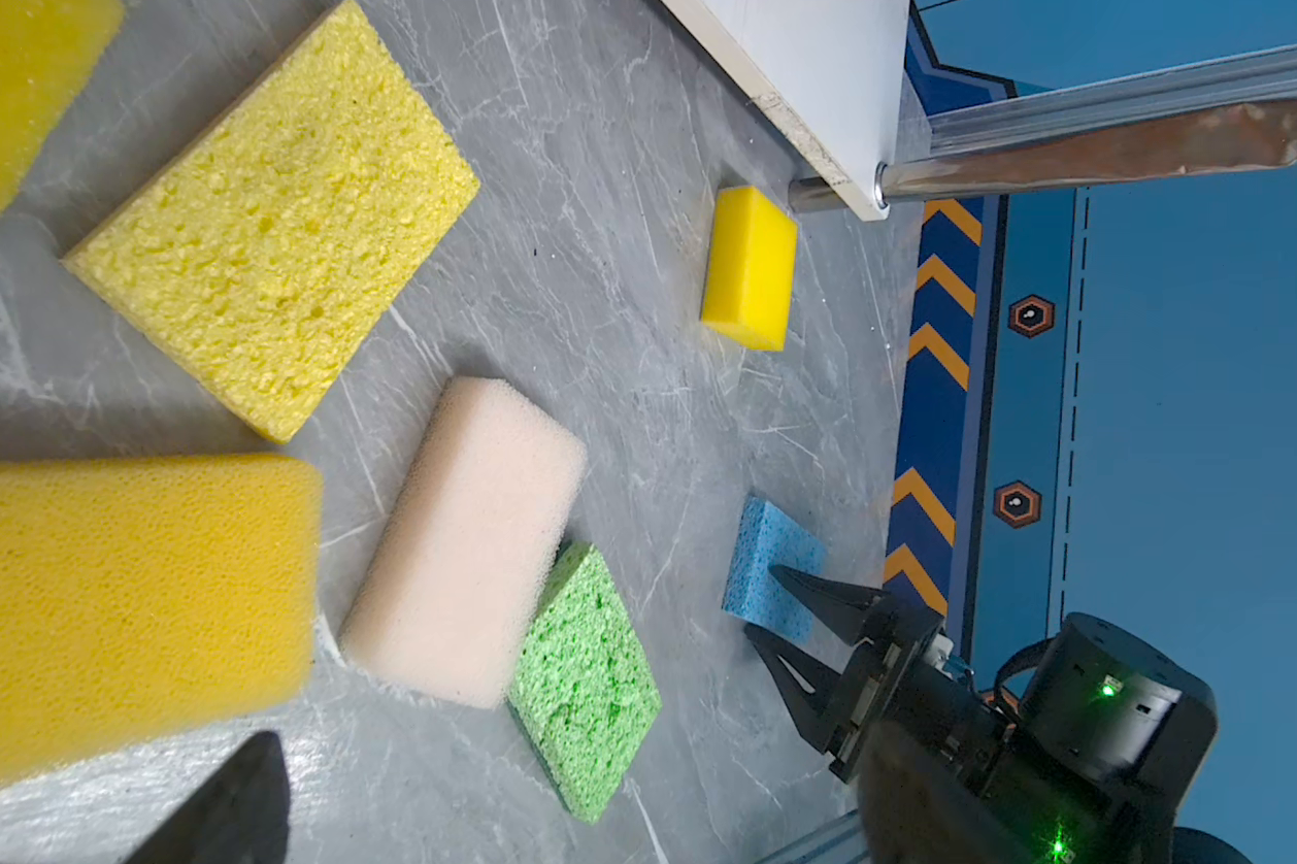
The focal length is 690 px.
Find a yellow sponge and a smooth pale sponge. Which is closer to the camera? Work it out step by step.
Yellow sponge: at (255, 258), depth ≈ 21.4 cm
Smooth pale sponge: at (41, 613), depth ≈ 16.8 cm
Comparison: 16.8 < 21.4
Answer: smooth pale sponge
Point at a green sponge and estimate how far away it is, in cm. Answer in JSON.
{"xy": [585, 700], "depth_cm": 33.8}
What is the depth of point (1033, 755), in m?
0.36
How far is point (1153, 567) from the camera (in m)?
0.66
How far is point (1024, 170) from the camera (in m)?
0.43
